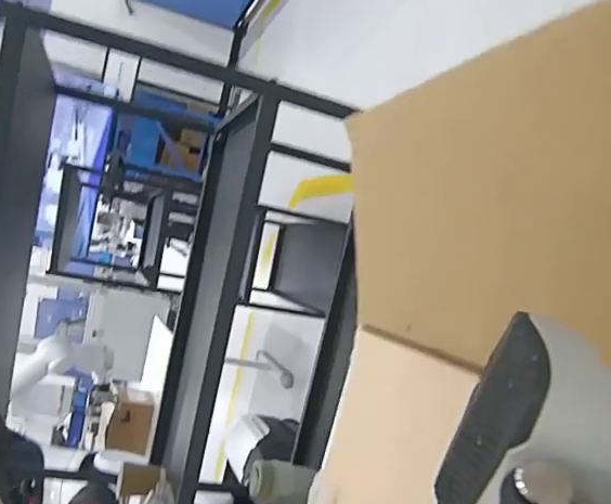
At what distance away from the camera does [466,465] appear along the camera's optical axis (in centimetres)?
8.8

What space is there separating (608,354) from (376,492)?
16.5 centimetres

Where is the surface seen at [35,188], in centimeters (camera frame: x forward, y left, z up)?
(84.4, 45.0, 10.3)

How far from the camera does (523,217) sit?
18.2cm

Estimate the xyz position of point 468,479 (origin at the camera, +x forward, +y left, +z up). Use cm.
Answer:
(8.5, -2.6, -3.7)

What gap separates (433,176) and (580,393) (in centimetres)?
16.0

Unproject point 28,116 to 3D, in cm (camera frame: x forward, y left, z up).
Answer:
(73.0, 39.7, 19.1)

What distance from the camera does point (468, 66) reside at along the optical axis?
0.203 meters

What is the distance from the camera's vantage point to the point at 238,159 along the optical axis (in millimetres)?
807

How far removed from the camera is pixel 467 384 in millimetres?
223

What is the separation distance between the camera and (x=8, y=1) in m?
0.591

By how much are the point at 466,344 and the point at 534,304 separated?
0.146 feet

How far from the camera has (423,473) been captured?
238 mm

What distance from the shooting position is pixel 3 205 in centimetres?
66.9

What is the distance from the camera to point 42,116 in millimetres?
817

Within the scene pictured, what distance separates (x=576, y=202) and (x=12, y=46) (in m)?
0.670
